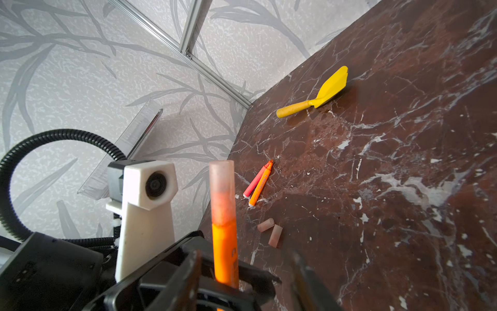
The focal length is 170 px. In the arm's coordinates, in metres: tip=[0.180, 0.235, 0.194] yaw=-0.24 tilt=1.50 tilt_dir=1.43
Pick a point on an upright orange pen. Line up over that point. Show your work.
Upright orange pen: pixel (224, 253)
Going straight down, the gripper lands: below the image
Offset right in the image ≈ -0.012 m
Offset up in the image ≈ 0.006 m
Image right, in the arm's axes = (cos(yaw), sin(yaw)) = (cos(-0.24), sin(-0.24)) = (0.971, -0.238)
Image up, in the arm's axes = (-sin(yaw), cos(yaw)) = (0.238, 0.971)
Move = offset right × image right + offset up × image up = -0.012 × (0.971, -0.238) + 0.006 × (0.238, 0.971) = (-0.010, 0.009) m
New position = tip + move = (0.180, 0.235) + (-0.010, 0.009) = (0.170, 0.244) m
Length of the move = √((-0.010)² + 0.009²) = 0.013 m
Lined up to begin with (within 0.02 m)? 0.013 < 0.02, so yes
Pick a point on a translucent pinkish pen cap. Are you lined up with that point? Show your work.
Translucent pinkish pen cap: pixel (221, 188)
Going straight down, the gripper lands: below the image
Offset right in the image ≈ 0.014 m
Offset up in the image ≈ 0.023 m
Image right, in the arm's axes = (cos(yaw), sin(yaw)) = (cos(-0.24), sin(-0.24)) = (0.971, -0.238)
Image up, in the arm's axes = (-sin(yaw), cos(yaw)) = (0.238, 0.971)
Move = offset right × image right + offset up × image up = 0.014 × (0.971, -0.238) + 0.023 × (0.238, 0.971) = (0.019, 0.019) m
New position = tip + move = (0.180, 0.235) + (0.019, 0.019) = (0.199, 0.254) m
Length of the move = √(0.019² + 0.019²) = 0.027 m
Lined up (within 0.02 m)? 0.027 ≥ 0.02, so no
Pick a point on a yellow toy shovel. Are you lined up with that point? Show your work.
Yellow toy shovel: pixel (322, 93)
Going straight down, the gripper lands: below the image
Offset right in the image ≈ 0.102 m
Offset up in the image ≈ 0.366 m
Image right, in the arm's axes = (cos(yaw), sin(yaw)) = (cos(-0.24), sin(-0.24)) = (0.971, -0.238)
Image up, in the arm's axes = (-sin(yaw), cos(yaw)) = (0.238, 0.971)
Move = offset right × image right + offset up × image up = 0.102 × (0.971, -0.238) + 0.366 × (0.238, 0.971) = (0.186, 0.331) m
New position = tip + move = (0.180, 0.235) + (0.186, 0.331) = (0.366, 0.566) m
Length of the move = √(0.186² + 0.331²) = 0.380 m
Lined up (within 0.02 m)? 0.380 ≥ 0.02, so no
